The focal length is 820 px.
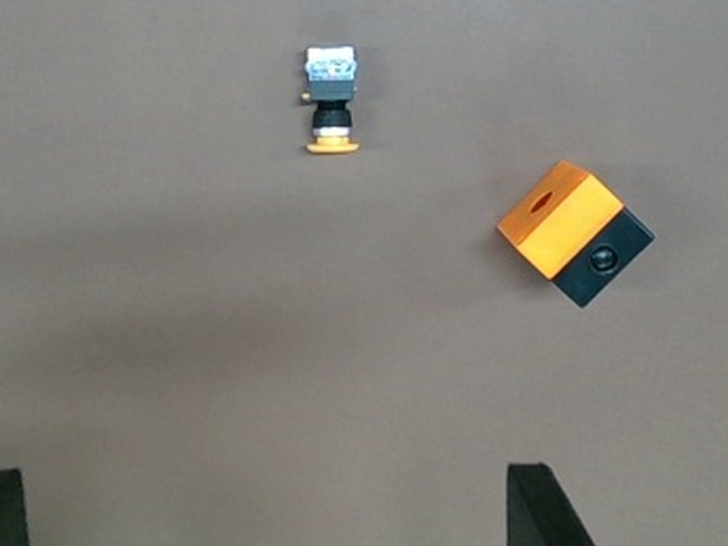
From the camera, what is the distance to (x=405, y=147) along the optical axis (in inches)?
24.44

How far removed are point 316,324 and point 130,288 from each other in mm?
149

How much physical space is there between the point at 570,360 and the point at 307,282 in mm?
219

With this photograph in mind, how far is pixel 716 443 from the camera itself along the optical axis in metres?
0.696

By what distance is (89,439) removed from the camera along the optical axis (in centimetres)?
67.4

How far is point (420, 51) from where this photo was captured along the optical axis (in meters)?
0.601

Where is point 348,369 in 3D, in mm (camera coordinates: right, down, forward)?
(-14, 75, 668)

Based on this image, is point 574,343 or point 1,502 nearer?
point 1,502

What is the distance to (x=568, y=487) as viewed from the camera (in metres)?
0.703

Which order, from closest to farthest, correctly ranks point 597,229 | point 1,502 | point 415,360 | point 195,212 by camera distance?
point 1,502, point 597,229, point 195,212, point 415,360

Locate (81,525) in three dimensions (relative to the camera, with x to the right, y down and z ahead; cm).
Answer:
(-23.7, 21.0, 69.5)

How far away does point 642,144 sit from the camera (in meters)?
0.627

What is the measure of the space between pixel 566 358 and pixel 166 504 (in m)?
0.348

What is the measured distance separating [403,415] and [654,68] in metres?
0.334

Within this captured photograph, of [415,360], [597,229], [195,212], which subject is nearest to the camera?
[597,229]

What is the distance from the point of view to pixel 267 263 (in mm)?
641

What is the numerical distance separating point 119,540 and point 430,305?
328mm

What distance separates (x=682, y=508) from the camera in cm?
71.1

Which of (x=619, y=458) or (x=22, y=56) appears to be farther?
(x=619, y=458)

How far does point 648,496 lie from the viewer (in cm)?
70.7

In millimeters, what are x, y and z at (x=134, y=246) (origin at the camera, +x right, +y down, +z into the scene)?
(-180, -21, 633)

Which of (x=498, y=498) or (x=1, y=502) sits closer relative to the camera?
(x=1, y=502)

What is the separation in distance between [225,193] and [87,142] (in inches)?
4.42
